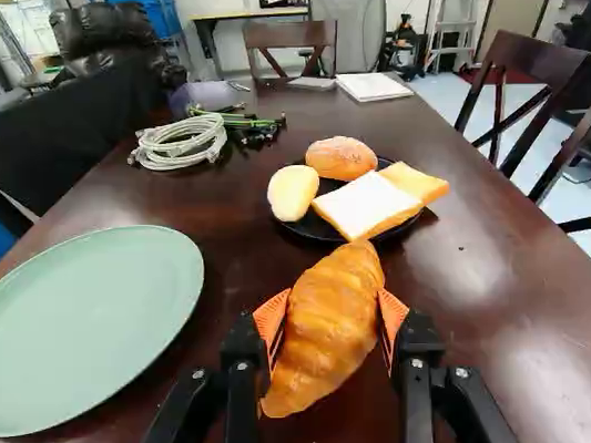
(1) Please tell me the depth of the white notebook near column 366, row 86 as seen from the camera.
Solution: 33.5 in
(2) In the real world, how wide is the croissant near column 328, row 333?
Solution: 2.2 in
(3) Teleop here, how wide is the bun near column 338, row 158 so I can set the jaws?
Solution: 2.6 in
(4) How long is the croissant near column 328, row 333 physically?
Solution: 4.5 in
